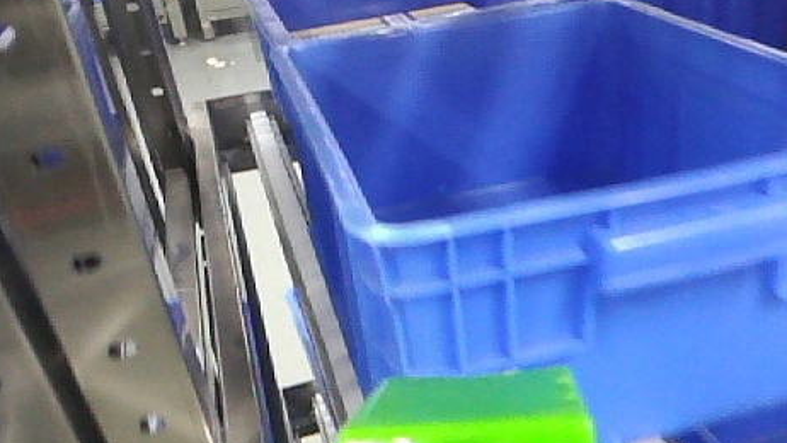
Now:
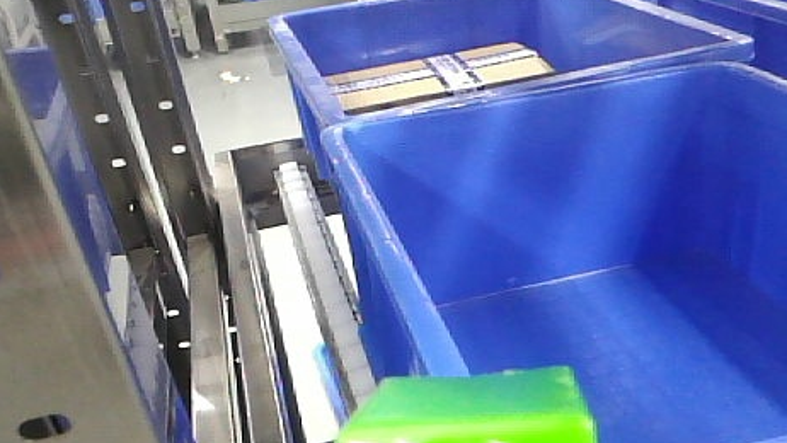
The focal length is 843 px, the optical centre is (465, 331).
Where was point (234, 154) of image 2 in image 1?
[209, 103]
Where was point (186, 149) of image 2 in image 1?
[164, 91]
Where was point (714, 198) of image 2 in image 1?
[612, 117]
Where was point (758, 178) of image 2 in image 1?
[642, 94]
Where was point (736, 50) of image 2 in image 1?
out of view
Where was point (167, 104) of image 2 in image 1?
[147, 52]
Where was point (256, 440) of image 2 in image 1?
[219, 304]
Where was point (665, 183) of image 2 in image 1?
[570, 104]
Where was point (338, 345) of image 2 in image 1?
[292, 241]
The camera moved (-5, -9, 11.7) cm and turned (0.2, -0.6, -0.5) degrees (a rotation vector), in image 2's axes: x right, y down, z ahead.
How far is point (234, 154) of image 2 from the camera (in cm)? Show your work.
Same point in image 1: (209, 103)
Lens distortion: small
With the camera's turn undone = (209, 103) rotated by (-0.2, 0.6, 0.5) degrees = (221, 105)
Parallax in y = 105 - 154 = -49 px
Pixels from centre = 105 - 331 = -226 px
Depth = (focal length * move down - pixels from centre * move ahead) / parallax = (843 * (-9) - (-226) * 11.7) / (-49) = (-7587 - (-2644.2)) / (-49) = -4942.8 / (-49) = 100.9 cm
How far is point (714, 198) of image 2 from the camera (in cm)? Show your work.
Same point in image 1: (612, 117)
Lens distortion: small
With the camera's turn undone = (612, 117) rotated by (-0.2, 0.6, 0.5) degrees = (623, 121)
Parallax in x = 623 - 714 = -91 px
Pixels from centre = 623 - 465 = 158 px
Depth = (focal length * move right - pixels from centre * move ahead) / parallax = (843 * (-5) - 158 * 11.7) / (-91) = (-4215 - 1848.6) / (-91) = -6063.6 / (-91) = 66.6 cm
